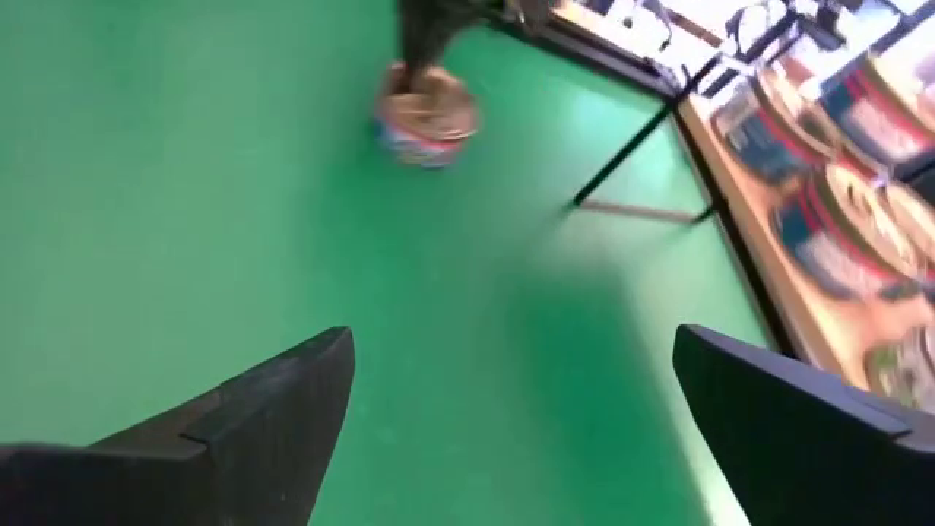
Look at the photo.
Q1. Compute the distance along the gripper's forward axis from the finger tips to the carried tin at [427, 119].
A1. Roughly 30.7 centimetres ahead of the tips.

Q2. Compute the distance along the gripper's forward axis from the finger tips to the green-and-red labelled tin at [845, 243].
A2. Roughly 19.0 centimetres ahead of the tips.

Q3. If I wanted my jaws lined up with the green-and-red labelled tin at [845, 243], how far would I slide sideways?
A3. Close to 22.5 centimetres to the right.

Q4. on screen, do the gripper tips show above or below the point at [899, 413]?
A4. In the image, the gripper tips are above the point at [899, 413].

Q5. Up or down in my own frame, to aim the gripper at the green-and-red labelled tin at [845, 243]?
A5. It's down in the gripper's frame.

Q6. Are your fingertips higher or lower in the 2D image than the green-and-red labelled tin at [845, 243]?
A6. The fingertips are lower in the 2D image.

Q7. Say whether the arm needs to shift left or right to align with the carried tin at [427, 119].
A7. For the carried tin at [427, 119], it's left.

